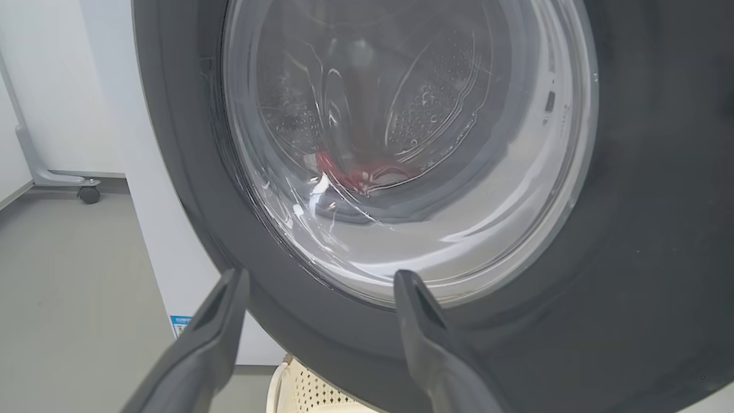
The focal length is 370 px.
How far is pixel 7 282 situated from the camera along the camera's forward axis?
68.3cm

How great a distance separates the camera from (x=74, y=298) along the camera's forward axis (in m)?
0.668

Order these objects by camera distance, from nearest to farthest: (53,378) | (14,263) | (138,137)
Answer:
(138,137)
(53,378)
(14,263)

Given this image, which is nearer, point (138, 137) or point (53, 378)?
point (138, 137)

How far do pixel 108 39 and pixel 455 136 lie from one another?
1.233ft

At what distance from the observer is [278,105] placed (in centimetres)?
40.9

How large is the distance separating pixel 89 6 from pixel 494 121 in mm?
416

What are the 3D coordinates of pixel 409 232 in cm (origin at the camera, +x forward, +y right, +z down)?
(47.2, 5.4, 3.5)

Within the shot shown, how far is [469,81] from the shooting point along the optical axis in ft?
1.398

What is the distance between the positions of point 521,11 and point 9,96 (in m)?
1.208

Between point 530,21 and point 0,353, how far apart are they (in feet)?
3.013

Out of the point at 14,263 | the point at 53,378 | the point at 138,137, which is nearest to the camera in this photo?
the point at 138,137

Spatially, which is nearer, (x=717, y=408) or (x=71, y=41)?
(x=717, y=408)

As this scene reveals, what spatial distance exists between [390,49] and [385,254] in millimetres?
241

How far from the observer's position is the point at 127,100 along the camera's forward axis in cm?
35.1

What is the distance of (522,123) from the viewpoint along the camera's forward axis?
424 mm

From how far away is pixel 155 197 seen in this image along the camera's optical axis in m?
0.400

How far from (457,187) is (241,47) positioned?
28.1 centimetres

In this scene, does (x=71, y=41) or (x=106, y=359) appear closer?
(x=106, y=359)

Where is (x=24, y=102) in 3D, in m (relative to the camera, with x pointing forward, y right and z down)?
(0.884, -0.918, -0.287)

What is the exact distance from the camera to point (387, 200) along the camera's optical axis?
1.521 feet

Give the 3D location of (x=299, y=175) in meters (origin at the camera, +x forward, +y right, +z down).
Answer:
(0.444, -0.082, -0.037)

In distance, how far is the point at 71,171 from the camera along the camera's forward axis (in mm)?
987
